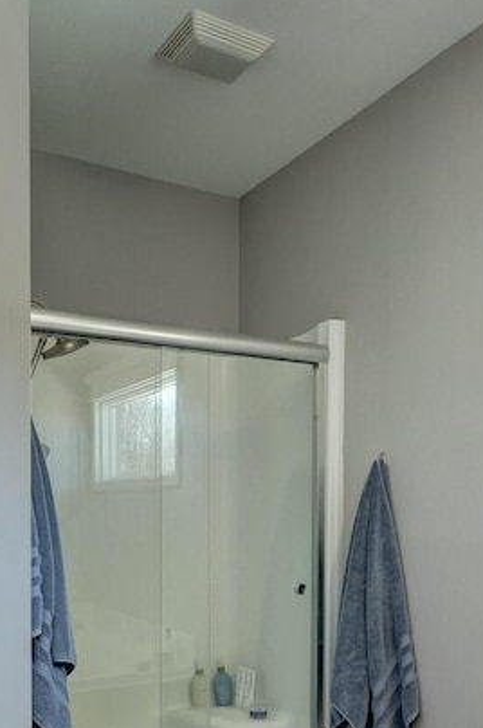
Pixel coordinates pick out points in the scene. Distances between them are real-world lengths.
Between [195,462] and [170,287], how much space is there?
3.03 feet

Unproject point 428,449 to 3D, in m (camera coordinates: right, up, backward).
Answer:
(0.56, -0.26, -2.36)

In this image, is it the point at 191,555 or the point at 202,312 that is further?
the point at 202,312

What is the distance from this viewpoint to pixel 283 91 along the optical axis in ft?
8.94

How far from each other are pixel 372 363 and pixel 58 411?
100 cm

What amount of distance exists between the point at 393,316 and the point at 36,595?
4.49 feet

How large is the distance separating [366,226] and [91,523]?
1318 millimetres

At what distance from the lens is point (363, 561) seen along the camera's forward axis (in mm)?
2498

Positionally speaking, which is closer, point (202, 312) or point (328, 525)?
point (328, 525)

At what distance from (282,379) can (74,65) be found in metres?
1.12

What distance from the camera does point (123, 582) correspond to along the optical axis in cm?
254

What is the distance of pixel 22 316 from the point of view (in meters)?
1.93

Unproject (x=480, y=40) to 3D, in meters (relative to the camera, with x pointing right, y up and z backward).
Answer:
(0.67, 0.87, -2.36)

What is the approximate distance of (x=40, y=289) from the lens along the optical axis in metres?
3.15

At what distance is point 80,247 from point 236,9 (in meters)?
1.16

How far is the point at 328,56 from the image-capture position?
2.53 metres

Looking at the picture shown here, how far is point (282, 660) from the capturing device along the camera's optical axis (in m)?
2.74

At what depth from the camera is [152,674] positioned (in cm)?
256

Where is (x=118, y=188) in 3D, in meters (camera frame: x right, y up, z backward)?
(-0.46, 0.64, -3.33)

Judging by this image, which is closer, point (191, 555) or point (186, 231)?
point (191, 555)

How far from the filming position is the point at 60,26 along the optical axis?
97.0 inches
